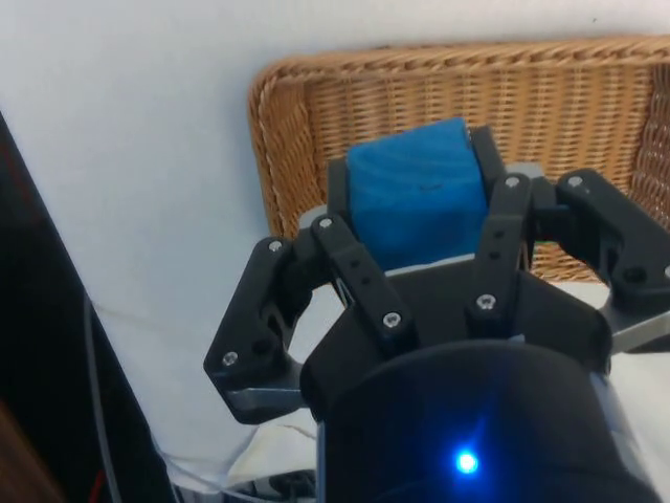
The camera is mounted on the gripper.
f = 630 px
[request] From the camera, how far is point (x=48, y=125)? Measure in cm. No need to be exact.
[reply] About 49 centimeters.
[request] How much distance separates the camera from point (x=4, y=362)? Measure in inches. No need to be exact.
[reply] About 38 inches.
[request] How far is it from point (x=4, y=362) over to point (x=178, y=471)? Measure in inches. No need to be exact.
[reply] About 14 inches.
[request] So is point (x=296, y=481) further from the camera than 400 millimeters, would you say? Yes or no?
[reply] Yes.
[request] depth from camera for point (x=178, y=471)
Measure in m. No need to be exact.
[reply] About 0.81 meters.
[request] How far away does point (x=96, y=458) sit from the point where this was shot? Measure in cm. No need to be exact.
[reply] About 106 centimeters.
